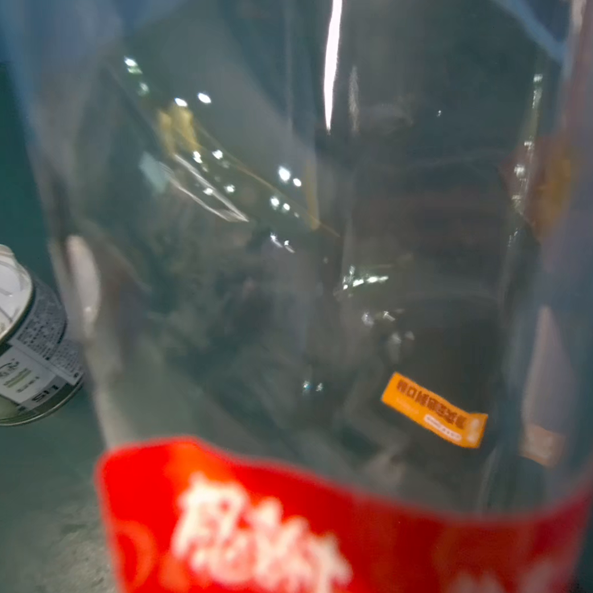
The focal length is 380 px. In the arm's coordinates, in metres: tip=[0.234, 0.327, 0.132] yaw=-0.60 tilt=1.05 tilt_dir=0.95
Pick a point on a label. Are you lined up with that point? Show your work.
Label: pixel (383, 591)
Where the gripper would land, going straight down: (344, 570)
Error right in the picture ≈ 0.005 m
Error up in the picture ≈ -0.011 m
Picture right, in the arm's axes = (cos(yaw), sin(yaw)) = (cos(-0.60), sin(-0.60)) = (0.825, -0.565)
Picture up, in the arm's axes = (-sin(yaw), cos(yaw)) = (0.565, 0.825)
Move = error right * picture right + error up * picture up = 0.005 * (0.825, -0.565) + (-0.011) * (0.565, 0.825) = (-0.002, -0.012) m
Target = tip + move = (0.234, 0.327) + (-0.002, -0.012) = (0.232, 0.315) m
Distance to move = sqrt((-0.002)^2 + (-0.012)^2) = 0.012 m
Lined up (within 0.02 m)? 0.012 < 0.02, so yes
